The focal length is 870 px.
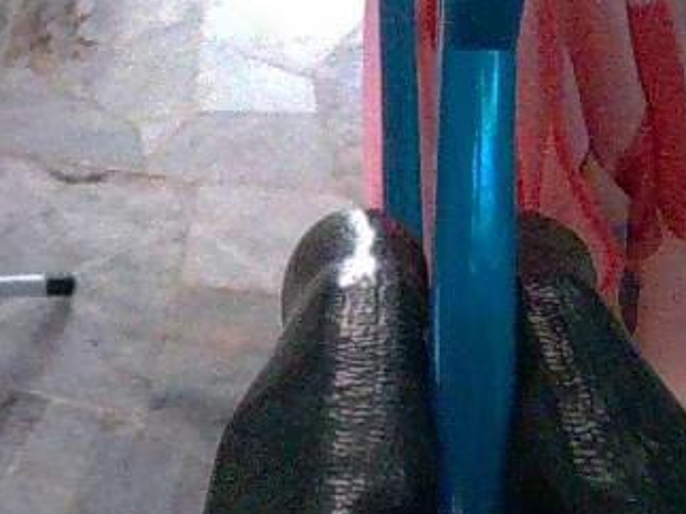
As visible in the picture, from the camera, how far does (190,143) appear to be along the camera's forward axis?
1.093m

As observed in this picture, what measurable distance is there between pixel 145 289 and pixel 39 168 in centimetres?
26.5

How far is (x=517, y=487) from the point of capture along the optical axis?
6.3 centimetres

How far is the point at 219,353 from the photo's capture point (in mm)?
906

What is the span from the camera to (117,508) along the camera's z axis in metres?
0.833

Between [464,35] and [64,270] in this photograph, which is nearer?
[464,35]

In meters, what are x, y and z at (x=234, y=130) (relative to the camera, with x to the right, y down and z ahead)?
(-0.136, -0.162, 1.094)

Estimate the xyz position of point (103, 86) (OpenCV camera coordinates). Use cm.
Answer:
(-32.8, -23.6, 118.4)

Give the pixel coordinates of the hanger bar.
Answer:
(474, 122)

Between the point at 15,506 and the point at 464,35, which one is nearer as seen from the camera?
the point at 464,35

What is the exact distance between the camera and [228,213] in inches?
39.90

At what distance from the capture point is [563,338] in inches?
2.62

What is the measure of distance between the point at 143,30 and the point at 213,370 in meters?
0.587

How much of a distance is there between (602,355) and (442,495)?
1.6 centimetres

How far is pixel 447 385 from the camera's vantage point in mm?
65

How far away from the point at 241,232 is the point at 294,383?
3.080ft

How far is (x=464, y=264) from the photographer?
66mm

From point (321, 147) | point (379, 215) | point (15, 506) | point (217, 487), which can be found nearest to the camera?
point (217, 487)
